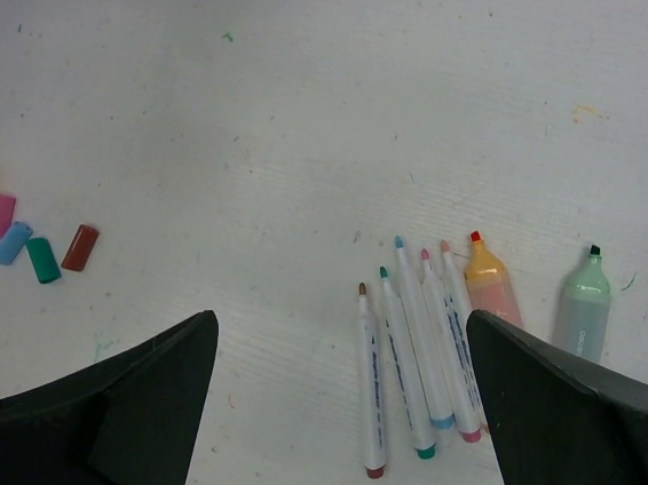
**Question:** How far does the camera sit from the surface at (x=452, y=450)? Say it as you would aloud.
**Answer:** Ten inches.

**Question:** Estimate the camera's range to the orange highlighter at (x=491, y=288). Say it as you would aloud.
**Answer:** Ten inches.

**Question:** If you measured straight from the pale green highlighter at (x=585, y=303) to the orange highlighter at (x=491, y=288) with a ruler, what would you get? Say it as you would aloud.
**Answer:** Two inches.

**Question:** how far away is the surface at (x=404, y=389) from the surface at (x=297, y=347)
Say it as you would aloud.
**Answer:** Three inches.

